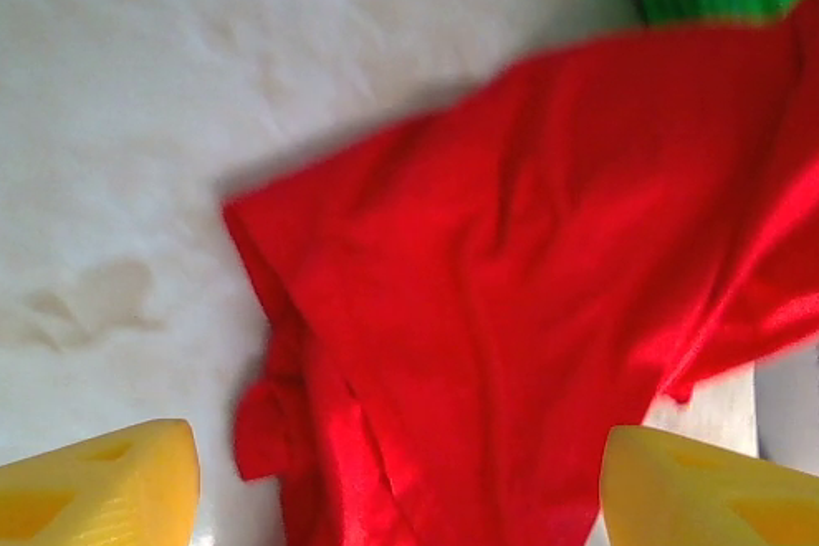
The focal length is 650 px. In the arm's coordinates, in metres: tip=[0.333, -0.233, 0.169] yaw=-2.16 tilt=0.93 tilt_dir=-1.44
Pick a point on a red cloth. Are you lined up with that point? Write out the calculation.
Red cloth: pixel (649, 209)
Going straight down, the gripper lands at: (49, 362)
Error right in the picture ≈ 0.203 m
Error up in the picture ≈ 0.058 m
Picture right, in the arm's axes = (cos(yaw), sin(yaw)) = (cos(-2.16), sin(-2.16)) = (-0.556, -0.831)
Picture up, in the arm's axes = (-sin(yaw), cos(yaw)) = (0.831, -0.556)
Move = error right × picture right + error up × picture up = 0.203 × (-0.556, -0.831) + 0.058 × (0.831, -0.556) = (-0.065, -0.201) m
New position = tip + move = (0.333, -0.233) + (-0.065, -0.201) = (0.268, -0.434) m
Length of the move = √((-0.065)² + (-0.201)²) = 0.211 m
Lined up (within 0.02 m)? 0.211 ≥ 0.02, so no
